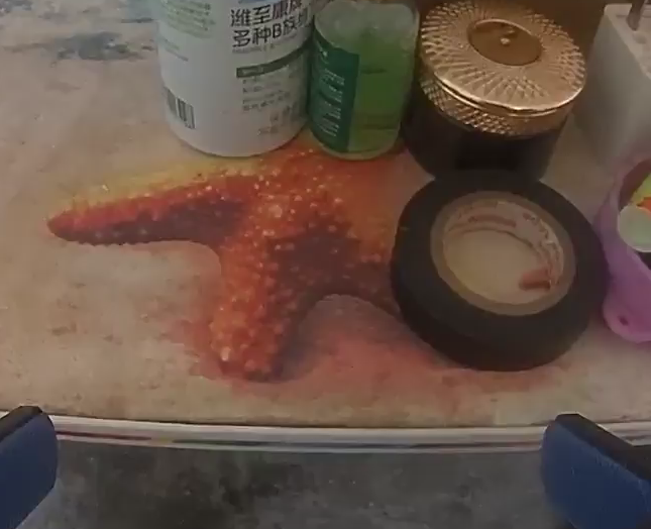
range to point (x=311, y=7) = 0.216 m
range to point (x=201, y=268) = 0.226 m
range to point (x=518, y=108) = 0.215 m
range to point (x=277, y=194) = 0.244 m
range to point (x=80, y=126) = 0.257 m
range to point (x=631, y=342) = 0.220 m
